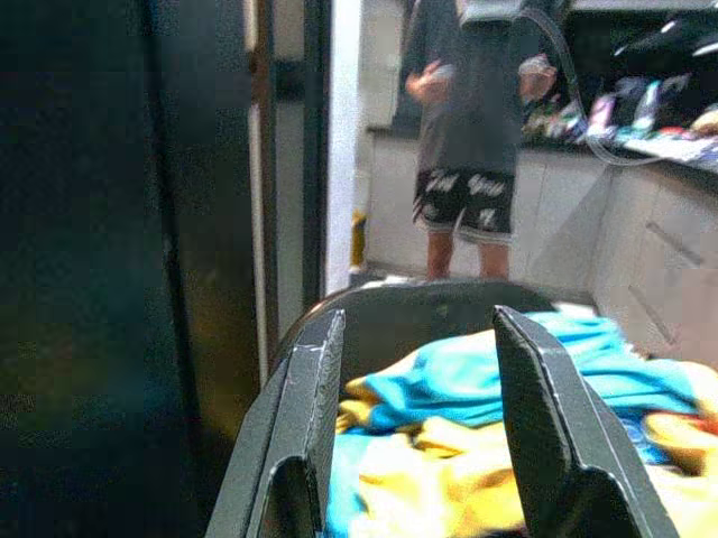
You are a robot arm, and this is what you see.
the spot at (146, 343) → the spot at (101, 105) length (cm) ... 13
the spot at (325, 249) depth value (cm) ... 105
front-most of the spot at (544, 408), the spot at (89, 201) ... spot at (544, 408)
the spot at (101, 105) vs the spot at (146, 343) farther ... spot at (146, 343)
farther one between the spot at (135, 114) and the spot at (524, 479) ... spot at (135, 114)
